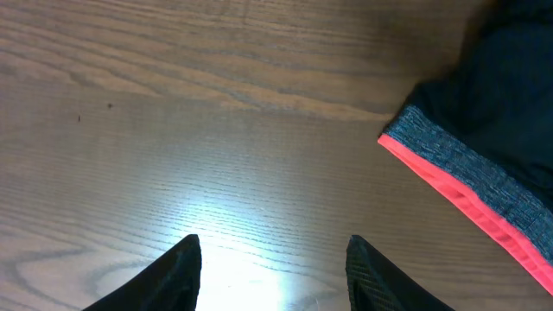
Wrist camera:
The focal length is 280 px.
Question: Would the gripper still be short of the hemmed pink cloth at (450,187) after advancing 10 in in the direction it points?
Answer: No

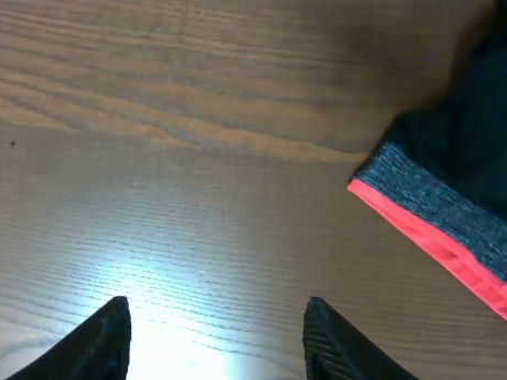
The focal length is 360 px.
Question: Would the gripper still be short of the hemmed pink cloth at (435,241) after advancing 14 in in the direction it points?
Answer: No

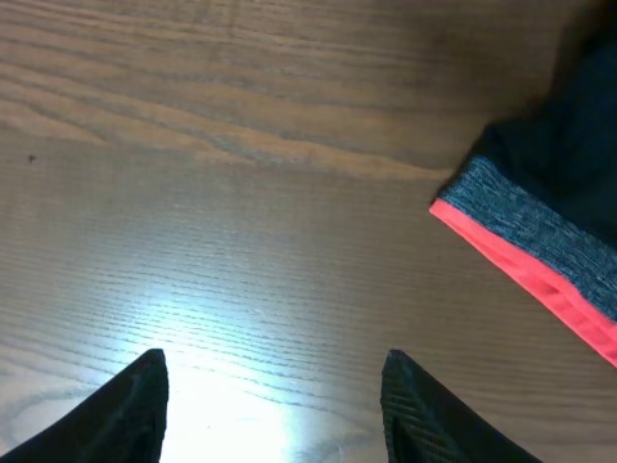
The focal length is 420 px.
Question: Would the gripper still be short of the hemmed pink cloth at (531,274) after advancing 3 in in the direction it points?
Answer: Yes

